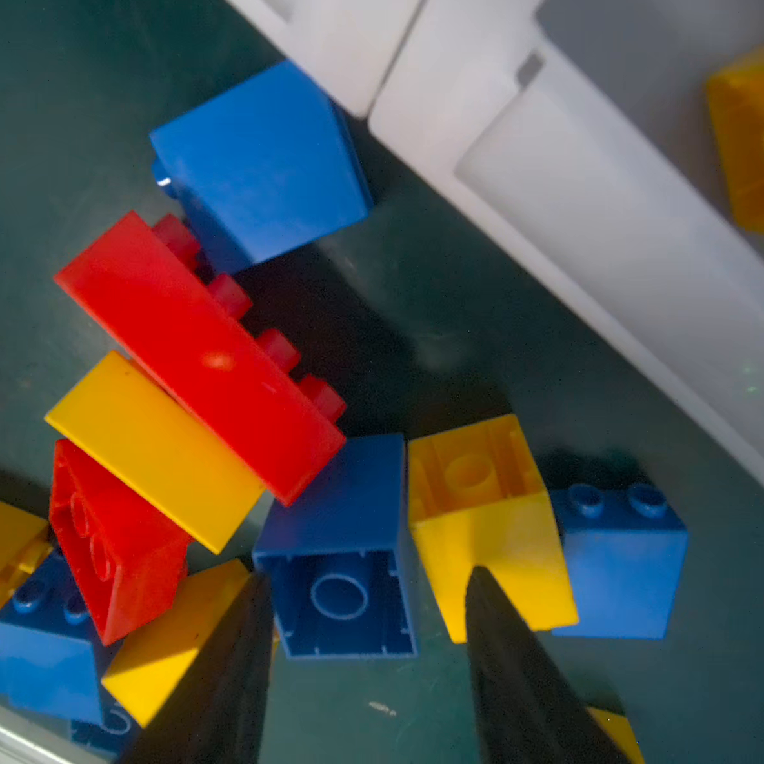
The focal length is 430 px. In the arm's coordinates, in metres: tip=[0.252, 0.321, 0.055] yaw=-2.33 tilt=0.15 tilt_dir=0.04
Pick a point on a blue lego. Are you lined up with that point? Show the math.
Blue lego: pixel (333, 550)
Spot straight below the gripper: (356, 578)
Error right in the picture ≈ -0.005 m
Error up in the picture ≈ 0.010 m
Picture right, in the arm's axes = (cos(yaw), sin(yaw)) = (cos(-2.33), sin(-2.33)) = (-0.688, -0.725)
Picture up, in the arm's axes = (-sin(yaw), cos(yaw)) = (0.725, -0.688)
Move = error right · picture right + error up · picture up = -0.005 · (-0.688, -0.725) + 0.010 · (0.725, -0.688) = (0.011, -0.003) m
New position = tip + move = (0.252, 0.321) + (0.011, -0.003) = (0.263, 0.318) m
Distance to move = √(0.011² + (-0.003)²) = 0.011 m
Lined up (within 0.02 m)? 0.011 < 0.02, so yes
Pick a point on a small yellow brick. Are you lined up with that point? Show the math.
Small yellow brick: pixel (161, 646)
Spot straight below the gripper: (356, 578)
Error right in the picture ≈ -0.062 m
Error up in the picture ≈ -0.046 m
Picture right, in the arm's axes = (cos(yaw), sin(yaw)) = (cos(-2.33), sin(-2.33)) = (-0.688, -0.725)
Picture up, in the arm's axes = (-sin(yaw), cos(yaw)) = (0.725, -0.688)
Move = error right · picture right + error up · picture up = -0.062 · (-0.688, -0.725) + (-0.046) · (0.725, -0.688) = (0.009, 0.077) m
New position = tip + move = (0.252, 0.321) + (0.009, 0.077) = (0.261, 0.398) m
Distance to move = √(0.009² + 0.077²) = 0.078 m
Lined up (within 0.02 m)? 0.078 ≥ 0.02, so no
